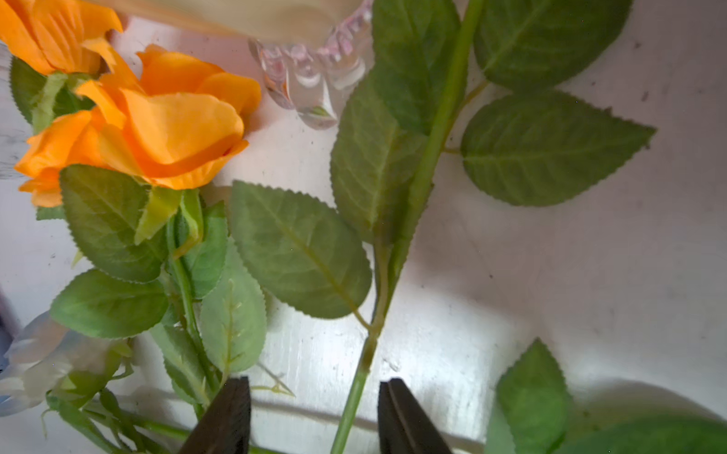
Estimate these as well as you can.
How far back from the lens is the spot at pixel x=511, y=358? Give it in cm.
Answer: 13
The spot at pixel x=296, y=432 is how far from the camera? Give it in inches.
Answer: 7
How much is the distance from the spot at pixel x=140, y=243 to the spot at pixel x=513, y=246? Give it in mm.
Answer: 159
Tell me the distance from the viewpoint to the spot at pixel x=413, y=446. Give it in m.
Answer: 0.07
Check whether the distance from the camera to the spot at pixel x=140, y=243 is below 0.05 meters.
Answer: no
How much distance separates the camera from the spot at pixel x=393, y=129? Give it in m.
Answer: 0.10
